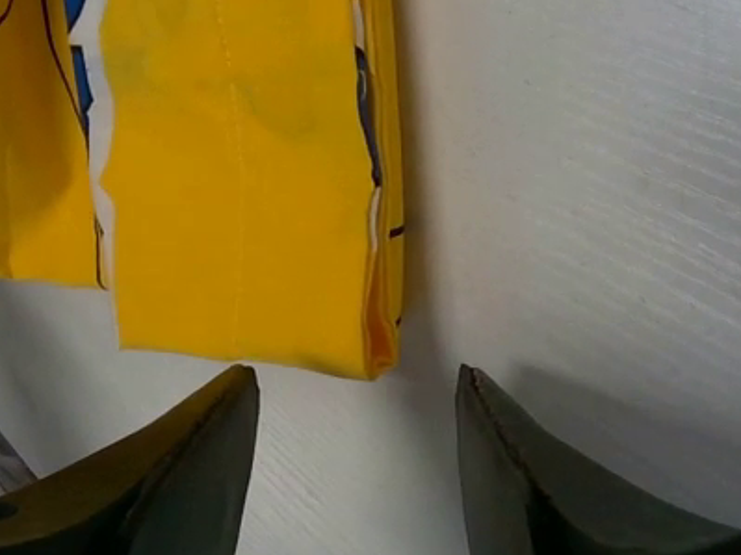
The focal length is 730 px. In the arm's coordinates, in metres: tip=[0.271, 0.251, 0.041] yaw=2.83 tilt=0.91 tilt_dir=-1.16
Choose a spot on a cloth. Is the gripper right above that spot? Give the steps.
Cloth: at (166, 19)
Going straight down, the gripper lands at: (402, 366)
Offset right in the picture ≈ -0.068 m
Offset up in the picture ≈ 0.076 m
Picture right, in the arm's axes = (cos(yaw), sin(yaw)) = (cos(2.83), sin(2.83)) = (-0.952, 0.307)
Picture up, in the arm's axes = (-sin(yaw), cos(yaw)) = (-0.307, -0.952)
Move = offset right × picture right + offset up × picture up = -0.068 × (-0.952, 0.307) + 0.076 × (-0.307, -0.952) = (0.041, -0.093) m
Goal = tip + move = (0.271, 0.251) + (0.041, -0.093) = (0.312, 0.158) m
Distance to move = √(0.041² + (-0.093)²) = 0.102 m
Lined up (within 0.02 m)? 0.102 ≥ 0.02, so no
